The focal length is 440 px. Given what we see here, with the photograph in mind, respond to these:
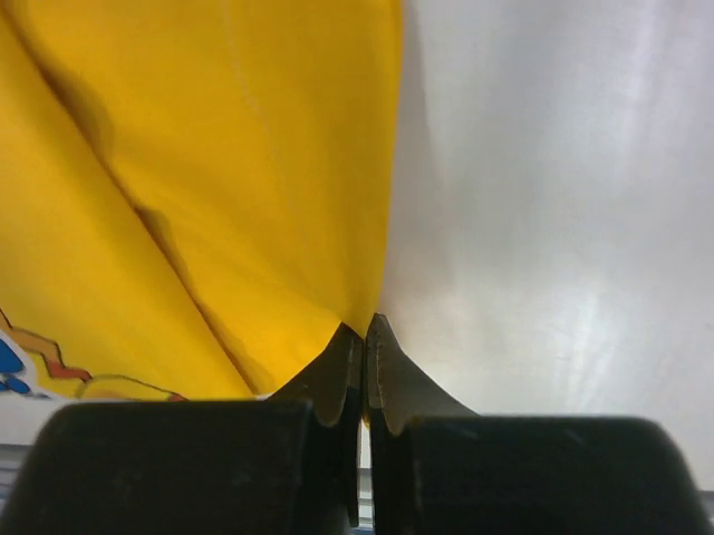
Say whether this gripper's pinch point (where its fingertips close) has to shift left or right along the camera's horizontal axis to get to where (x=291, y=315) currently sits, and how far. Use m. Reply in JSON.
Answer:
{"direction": "left", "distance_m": 0.030}

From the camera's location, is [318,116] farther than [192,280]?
No

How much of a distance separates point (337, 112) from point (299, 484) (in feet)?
0.354

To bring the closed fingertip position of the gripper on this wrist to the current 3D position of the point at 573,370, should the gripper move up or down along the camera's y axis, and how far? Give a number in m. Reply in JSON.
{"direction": "down", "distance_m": 0.025}

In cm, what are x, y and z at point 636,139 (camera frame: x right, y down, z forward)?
(7.6, -3.6, 12.0)

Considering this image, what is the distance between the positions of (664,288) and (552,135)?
0.073m

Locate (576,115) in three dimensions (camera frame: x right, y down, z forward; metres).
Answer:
(0.058, -0.042, 0.118)

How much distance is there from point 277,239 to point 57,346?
0.499ft

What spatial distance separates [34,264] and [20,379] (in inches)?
4.79

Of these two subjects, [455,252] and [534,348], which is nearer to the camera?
[455,252]

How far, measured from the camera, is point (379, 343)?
111 millimetres

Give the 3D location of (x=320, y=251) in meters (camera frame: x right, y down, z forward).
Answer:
(-0.015, -0.006, 0.156)

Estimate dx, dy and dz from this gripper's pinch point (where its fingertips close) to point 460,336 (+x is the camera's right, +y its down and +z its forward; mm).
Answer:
(40, 9, 33)

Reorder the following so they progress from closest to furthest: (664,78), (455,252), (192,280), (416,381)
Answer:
1. (416,381)
2. (664,78)
3. (455,252)
4. (192,280)

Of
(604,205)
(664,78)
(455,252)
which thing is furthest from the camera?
(455,252)

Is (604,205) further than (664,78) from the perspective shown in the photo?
Yes

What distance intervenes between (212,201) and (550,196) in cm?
11.2

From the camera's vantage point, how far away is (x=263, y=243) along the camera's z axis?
0.160 m

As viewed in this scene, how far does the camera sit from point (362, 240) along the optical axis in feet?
0.490

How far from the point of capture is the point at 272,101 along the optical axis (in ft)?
0.414

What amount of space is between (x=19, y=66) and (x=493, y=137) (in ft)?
0.467

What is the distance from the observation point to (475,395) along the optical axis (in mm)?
207

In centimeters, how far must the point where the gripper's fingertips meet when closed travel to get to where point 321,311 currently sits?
3.2

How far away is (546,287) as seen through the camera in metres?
0.156

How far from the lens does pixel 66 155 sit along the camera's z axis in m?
0.144

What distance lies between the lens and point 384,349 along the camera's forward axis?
0.107m

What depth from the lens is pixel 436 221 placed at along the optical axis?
0.489 feet
